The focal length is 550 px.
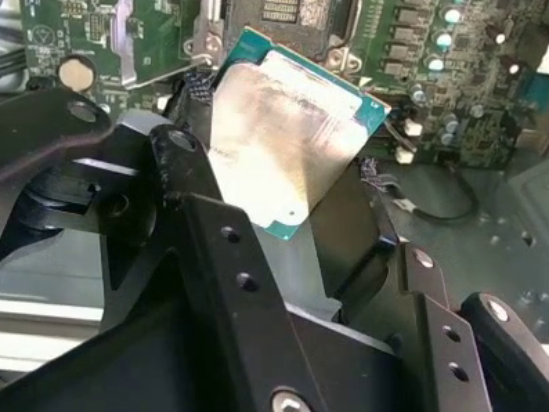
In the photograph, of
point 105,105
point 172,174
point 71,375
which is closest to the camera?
point 71,375

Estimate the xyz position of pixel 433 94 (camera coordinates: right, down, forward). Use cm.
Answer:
(9.4, -6.7, 33.1)

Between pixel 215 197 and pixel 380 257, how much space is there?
44 mm

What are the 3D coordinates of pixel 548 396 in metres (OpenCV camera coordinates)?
(0.046, 0.032, 0.097)

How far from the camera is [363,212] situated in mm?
133

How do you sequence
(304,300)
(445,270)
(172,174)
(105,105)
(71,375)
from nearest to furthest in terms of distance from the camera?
(71,375), (172,174), (304,300), (445,270), (105,105)

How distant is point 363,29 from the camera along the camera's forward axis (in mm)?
305

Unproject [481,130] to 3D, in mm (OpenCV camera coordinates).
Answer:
(129, -47, 349)

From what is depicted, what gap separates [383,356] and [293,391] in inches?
1.07

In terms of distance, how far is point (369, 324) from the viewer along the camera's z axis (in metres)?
0.109

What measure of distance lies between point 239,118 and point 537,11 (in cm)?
23.8

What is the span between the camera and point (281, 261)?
0.275m

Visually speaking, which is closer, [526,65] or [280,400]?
[280,400]

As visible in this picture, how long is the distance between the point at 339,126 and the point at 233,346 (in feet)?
0.278

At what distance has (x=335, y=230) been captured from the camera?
14.1cm

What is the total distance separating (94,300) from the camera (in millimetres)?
227

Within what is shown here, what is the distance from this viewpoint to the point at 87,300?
8.90 inches

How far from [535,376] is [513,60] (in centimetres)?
25.7

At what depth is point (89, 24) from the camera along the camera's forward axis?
0.295m

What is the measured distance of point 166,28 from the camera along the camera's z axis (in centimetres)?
29.9

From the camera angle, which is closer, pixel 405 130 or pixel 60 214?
pixel 60 214

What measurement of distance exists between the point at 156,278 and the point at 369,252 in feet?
0.172

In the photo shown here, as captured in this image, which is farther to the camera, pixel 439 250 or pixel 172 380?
pixel 439 250
